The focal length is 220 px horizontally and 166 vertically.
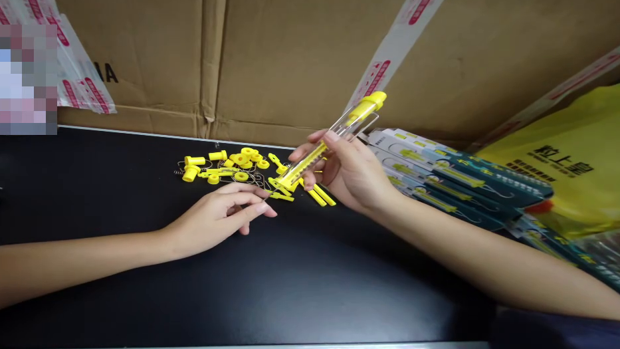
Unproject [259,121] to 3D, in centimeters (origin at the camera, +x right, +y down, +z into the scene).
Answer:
(-9.3, -12.9, 40.0)

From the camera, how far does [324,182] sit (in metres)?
0.294

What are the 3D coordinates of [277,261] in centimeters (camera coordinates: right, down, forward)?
(-4.0, 14.6, 27.1)

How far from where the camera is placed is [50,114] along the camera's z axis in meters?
0.236

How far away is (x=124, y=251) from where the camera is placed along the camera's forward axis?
0.458 feet

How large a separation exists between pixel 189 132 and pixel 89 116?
17.7 centimetres

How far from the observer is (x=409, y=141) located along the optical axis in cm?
43.0

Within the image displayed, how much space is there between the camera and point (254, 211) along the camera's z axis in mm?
228

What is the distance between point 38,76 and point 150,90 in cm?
17.1

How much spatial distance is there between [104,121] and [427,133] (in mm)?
617

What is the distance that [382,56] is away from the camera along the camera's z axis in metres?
0.373

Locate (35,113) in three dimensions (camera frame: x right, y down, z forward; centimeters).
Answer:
(-40.6, -12.9, 21.8)

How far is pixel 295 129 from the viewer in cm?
43.9

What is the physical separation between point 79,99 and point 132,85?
99 millimetres

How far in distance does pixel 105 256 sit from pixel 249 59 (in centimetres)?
36.7

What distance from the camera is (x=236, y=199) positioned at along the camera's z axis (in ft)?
0.722

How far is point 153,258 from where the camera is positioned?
0.153 meters
